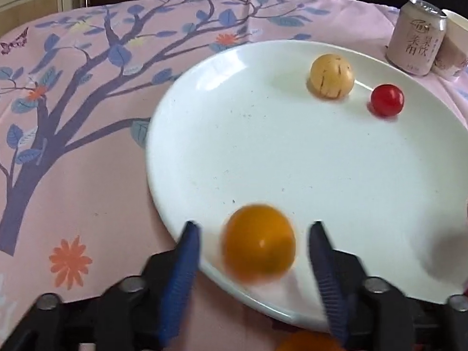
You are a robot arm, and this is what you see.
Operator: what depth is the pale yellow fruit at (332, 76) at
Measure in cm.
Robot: 24 cm.
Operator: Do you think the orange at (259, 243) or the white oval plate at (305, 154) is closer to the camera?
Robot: The orange.
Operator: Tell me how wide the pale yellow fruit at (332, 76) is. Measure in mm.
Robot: 42 mm.
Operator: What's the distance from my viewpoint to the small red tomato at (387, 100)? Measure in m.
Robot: 0.24 m.
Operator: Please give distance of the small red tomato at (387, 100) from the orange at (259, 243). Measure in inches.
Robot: 7 in.
